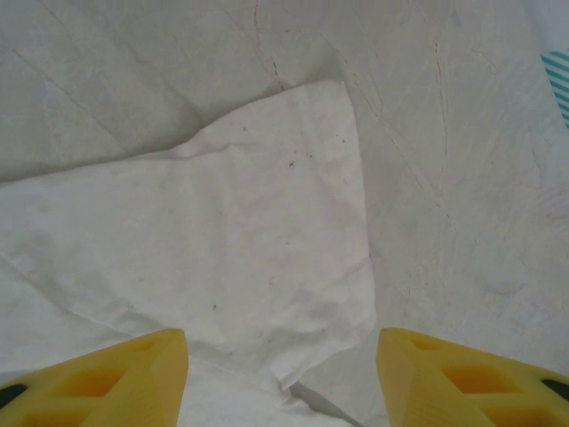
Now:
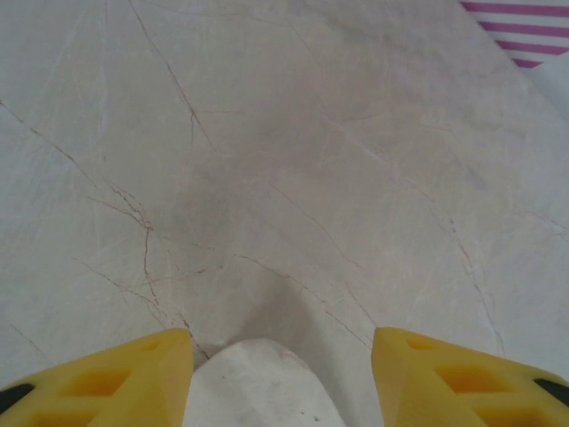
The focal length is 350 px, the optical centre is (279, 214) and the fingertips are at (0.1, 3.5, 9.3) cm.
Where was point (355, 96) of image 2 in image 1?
out of view
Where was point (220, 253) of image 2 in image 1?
[300, 21]
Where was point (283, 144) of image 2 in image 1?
out of view
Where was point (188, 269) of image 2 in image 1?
[280, 26]
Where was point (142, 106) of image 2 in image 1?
out of view
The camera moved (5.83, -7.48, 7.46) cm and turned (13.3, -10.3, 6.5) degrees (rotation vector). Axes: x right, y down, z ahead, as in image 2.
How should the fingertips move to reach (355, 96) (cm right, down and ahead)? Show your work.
Match in image 1: out of view, so can't triangulate
Depth ≈ 14.1 cm
Right of the camera = (x - centre x) * depth / focal length = (355 - 279) * 14.1 / 350 = 3.1 cm
Down from the camera = (y - centre y) * depth / focal length = (96 - 214) * 14.1 / 350 = -4.8 cm
Offset = (right, down, depth) - fingertips = (3.1, -4.8, 14.1) - (0.1, 3.5, 9.3) = (3.0, -8.3, 4.8) cm
Between the fingers? no
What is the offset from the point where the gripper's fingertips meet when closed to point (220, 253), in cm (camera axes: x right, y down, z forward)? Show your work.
Match in image 1: (300, 21)
Lens distortion: small
Without the rotation = (300, 21) rotated by (-13.3, 10.3, -6.5) degrees = (343, 109)
Disparity in y = 109 - 253 = -144 px
Pixels from centre = 109 - 214 = -105 px
Depth = (focal length * move down - pixels from centre * move ahead) / disparity = (350 * (-7.48) - (-105) * 7.46) / (-144) = (-2618 - (-783.3)) / (-144) = -1834.7 / (-144) = 12.7 cm
Right of the camera = (x - centre x) * depth / focal length = (220 - 279) * 12.7 / 350 = -2.1 cm
Down from the camera = (y - centre y) * depth / focal length = (253 - 214) * 12.7 / 350 = 1.4 cm
Offset = (right, down, depth) - fingertips = (-2.1, 1.4, 12.7) - (0.1, 3.5, 9.3) = (-2.2, -2.1, 3.4) cm
Between the fingers? no
